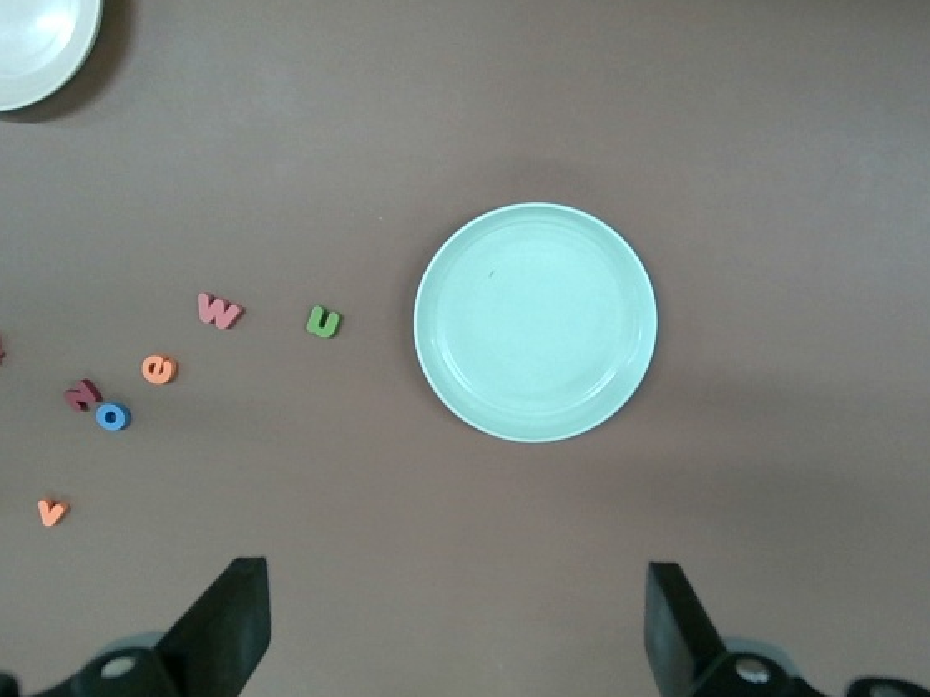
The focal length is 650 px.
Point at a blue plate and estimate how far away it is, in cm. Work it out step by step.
Position in the image: (537, 307)
Edges: (416, 346), (653, 299)
Size in pixels = sqrt((653 - 416)**2 + (346 - 299)**2) = 242 px
Real size ~ 19.9 cm
Distance from the camera = focal length * real size / size in pixels = 650 * 19.9 / 242 = 53.5 cm
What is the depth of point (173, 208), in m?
0.537
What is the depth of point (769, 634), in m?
0.604
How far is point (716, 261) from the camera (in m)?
0.539
